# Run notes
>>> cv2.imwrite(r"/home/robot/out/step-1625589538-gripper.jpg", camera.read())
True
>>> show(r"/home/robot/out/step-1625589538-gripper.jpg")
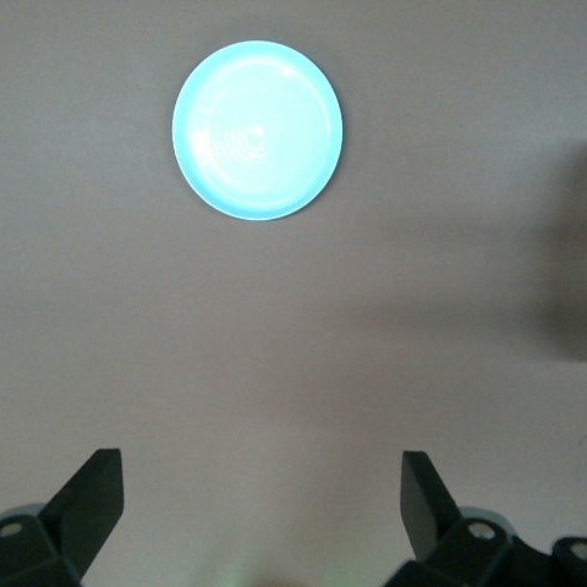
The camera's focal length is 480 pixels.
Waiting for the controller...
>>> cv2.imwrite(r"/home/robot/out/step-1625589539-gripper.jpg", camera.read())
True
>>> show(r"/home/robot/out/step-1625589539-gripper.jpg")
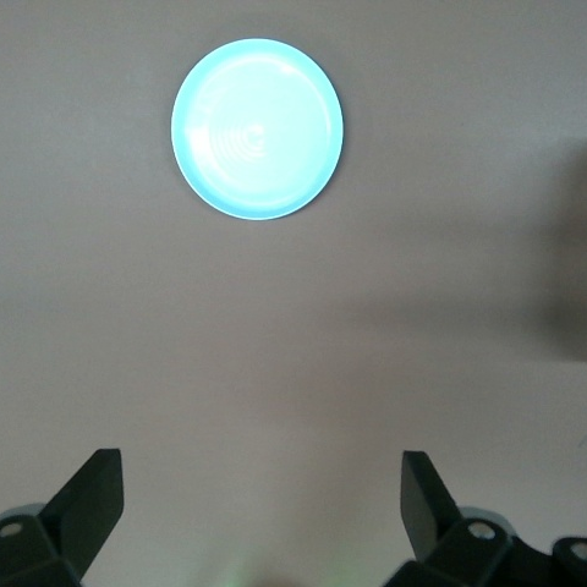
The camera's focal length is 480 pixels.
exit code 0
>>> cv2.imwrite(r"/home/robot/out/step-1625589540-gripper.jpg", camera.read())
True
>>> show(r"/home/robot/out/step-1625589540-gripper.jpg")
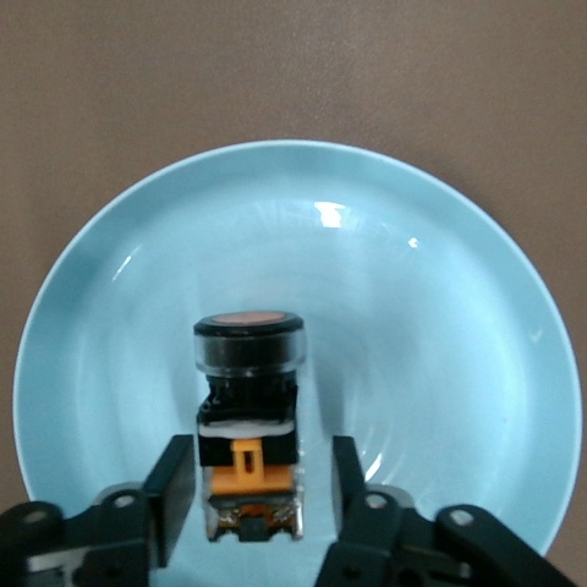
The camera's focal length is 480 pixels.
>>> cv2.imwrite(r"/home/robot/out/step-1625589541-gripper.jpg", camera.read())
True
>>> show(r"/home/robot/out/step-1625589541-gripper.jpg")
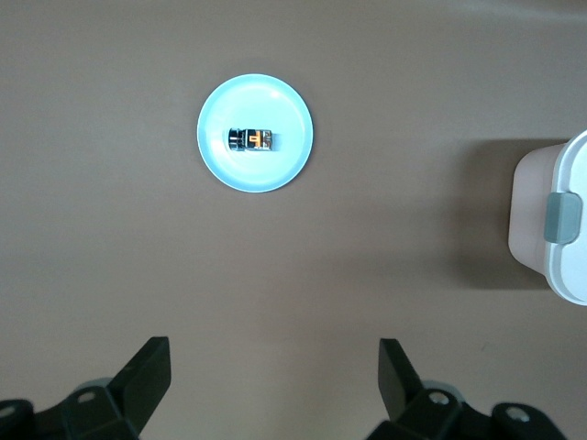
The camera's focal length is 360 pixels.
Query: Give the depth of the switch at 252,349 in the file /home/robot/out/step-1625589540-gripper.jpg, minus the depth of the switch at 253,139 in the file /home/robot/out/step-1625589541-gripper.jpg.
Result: -41.5 centimeters
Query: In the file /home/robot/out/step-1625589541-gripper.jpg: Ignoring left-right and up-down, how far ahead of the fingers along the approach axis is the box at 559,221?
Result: 28.7 centimeters
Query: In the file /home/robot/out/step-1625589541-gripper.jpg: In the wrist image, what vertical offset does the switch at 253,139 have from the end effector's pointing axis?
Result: 15.8 centimeters up
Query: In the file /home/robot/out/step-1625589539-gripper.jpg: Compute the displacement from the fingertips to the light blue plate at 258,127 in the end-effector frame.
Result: 2.6 centimeters left, then 21.8 centimeters up, then 37.7 centimeters forward
